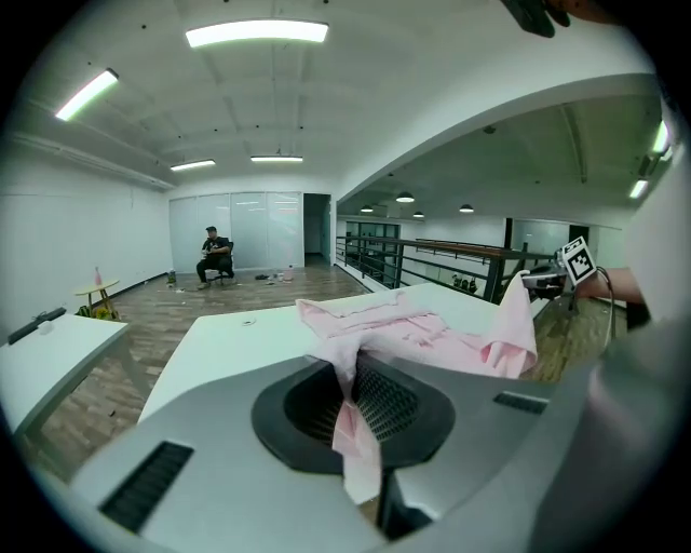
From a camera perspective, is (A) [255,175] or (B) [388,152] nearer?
(B) [388,152]

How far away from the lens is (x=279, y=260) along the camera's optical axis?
472.3 centimetres

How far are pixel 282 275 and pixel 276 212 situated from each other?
208.7cm

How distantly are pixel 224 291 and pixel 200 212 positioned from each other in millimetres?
2942

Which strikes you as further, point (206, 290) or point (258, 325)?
point (206, 290)

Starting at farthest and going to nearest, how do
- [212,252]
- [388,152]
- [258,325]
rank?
[212,252] → [388,152] → [258,325]

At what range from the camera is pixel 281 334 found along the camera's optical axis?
439 mm

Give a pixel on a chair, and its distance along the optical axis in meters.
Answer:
(230,247), 3.284 meters

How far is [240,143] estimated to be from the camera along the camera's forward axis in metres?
3.120

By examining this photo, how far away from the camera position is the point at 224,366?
28.9 cm

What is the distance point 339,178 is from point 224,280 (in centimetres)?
423.6

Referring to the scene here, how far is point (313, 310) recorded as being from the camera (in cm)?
54.6

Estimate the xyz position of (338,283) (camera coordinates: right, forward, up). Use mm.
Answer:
(-152, 3424, -228)

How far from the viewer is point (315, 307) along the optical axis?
1.807 feet

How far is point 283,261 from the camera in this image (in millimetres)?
4774

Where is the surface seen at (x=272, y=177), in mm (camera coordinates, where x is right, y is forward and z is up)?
(-2128, 4140, 2778)

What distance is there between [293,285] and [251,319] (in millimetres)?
2813

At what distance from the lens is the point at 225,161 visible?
350.9 cm
